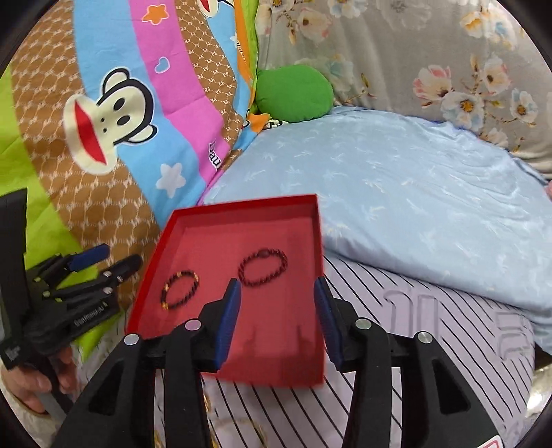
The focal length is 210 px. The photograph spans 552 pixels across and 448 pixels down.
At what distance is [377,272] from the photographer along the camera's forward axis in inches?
10.85

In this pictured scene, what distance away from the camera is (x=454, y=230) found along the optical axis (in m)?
0.269

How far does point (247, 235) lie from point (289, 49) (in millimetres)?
921

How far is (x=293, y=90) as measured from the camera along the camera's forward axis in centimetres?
71.2

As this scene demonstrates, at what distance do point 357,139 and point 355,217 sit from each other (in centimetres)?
36.8

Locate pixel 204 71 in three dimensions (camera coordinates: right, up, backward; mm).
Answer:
(-178, 393, -394)

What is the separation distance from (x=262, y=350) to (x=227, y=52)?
2.172 feet

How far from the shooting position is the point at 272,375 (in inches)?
7.72

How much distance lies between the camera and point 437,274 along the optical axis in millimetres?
232

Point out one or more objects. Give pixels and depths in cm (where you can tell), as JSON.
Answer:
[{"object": "dark red beaded bracelet", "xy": [262, 267]}, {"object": "striped bed cover", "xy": [431, 310], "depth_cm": 21.5}, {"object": "cartoon monkey blanket", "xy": [114, 114], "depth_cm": 25.5}, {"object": "pale blue quilt", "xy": [396, 186], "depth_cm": 37.1}]

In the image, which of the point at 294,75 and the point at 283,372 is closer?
the point at 283,372

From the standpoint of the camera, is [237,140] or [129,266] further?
[237,140]

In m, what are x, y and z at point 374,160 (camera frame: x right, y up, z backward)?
(0.234, 0.172, -0.456)

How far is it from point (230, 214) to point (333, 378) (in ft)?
0.902

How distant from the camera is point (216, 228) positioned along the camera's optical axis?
13.86 inches

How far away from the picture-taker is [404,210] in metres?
0.318

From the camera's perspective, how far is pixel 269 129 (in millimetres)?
713

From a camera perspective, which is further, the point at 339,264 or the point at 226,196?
the point at 226,196
